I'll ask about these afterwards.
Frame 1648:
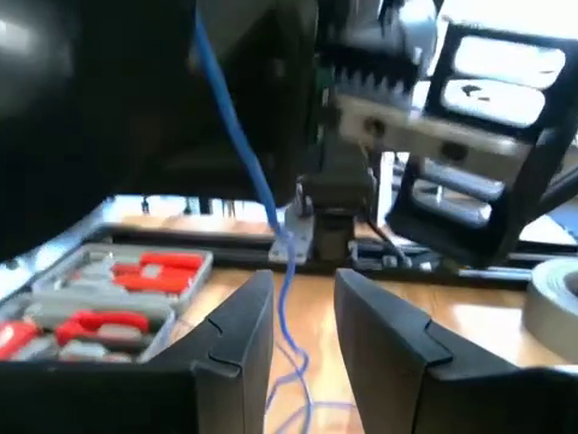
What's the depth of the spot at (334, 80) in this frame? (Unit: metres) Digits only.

0.116

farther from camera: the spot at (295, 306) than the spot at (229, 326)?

Yes.

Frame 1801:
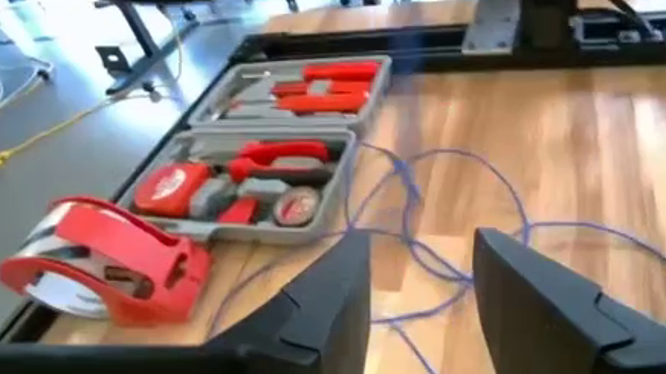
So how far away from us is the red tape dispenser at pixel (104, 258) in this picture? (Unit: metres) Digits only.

0.357

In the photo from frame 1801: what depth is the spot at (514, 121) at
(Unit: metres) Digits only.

0.449

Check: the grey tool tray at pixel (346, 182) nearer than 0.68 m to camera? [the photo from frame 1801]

Yes.

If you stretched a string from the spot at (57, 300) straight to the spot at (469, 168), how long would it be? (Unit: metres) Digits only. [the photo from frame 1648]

0.480

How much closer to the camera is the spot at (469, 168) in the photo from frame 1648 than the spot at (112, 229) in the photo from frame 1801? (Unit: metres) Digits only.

0.262

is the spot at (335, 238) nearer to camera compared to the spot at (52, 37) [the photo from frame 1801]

Yes.

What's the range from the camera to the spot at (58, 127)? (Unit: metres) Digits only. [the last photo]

2.682

